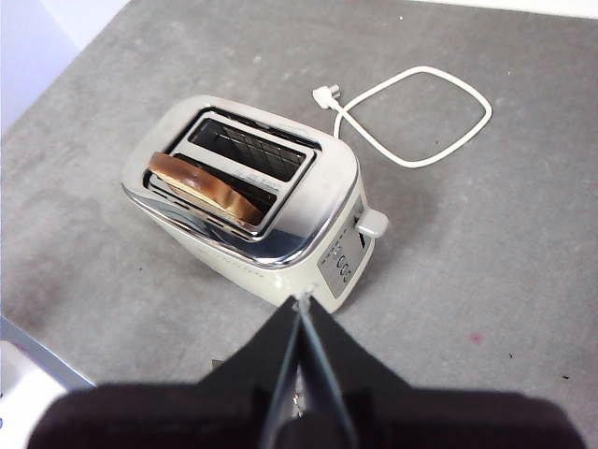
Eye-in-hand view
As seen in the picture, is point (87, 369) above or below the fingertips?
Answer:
Below.
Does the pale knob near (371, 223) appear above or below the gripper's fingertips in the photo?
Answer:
Above.
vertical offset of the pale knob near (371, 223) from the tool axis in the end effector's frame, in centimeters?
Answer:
down: 7.5
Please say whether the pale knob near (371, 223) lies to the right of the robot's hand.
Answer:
Yes.
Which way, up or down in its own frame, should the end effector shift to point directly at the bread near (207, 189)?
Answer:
down
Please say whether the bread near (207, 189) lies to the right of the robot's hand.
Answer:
No.
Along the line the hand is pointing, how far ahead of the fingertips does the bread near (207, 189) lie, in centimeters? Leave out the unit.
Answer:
22.5
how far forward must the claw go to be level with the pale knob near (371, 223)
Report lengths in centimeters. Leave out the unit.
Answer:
26.4
